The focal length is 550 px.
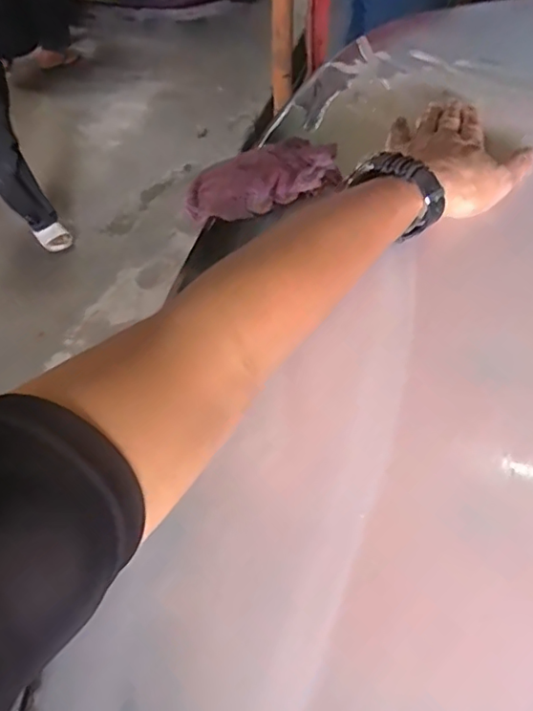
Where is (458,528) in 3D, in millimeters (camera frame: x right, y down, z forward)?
(97, 87, 280)

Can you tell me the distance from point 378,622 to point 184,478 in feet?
0.39

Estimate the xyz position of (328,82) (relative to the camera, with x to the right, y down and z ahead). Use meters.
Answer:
(0.069, -0.307, 0.624)

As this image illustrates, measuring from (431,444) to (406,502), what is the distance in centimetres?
3.8

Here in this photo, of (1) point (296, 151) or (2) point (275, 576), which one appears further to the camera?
(1) point (296, 151)

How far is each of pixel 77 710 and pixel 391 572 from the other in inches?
6.39

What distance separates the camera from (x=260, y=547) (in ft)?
0.97

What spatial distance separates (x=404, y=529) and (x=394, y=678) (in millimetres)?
68

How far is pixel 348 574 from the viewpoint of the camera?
280 millimetres

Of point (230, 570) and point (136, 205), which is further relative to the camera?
point (136, 205)

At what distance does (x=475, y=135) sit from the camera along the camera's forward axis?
0.47 m

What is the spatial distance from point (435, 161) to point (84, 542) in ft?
1.12

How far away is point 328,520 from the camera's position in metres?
0.30

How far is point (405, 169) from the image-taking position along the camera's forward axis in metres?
0.37

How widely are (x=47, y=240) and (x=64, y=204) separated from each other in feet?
1.22

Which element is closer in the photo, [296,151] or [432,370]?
[432,370]

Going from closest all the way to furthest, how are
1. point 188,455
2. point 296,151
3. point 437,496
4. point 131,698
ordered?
point 188,455 → point 131,698 → point 437,496 → point 296,151

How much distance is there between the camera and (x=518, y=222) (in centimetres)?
41.4

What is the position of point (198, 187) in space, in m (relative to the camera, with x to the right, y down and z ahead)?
(-0.059, -0.144, 0.478)

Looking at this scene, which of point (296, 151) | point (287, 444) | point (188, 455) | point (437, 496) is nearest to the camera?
point (188, 455)

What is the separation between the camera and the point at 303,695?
0.25 m

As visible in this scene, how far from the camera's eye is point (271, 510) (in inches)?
11.99

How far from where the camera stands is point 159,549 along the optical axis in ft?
0.98
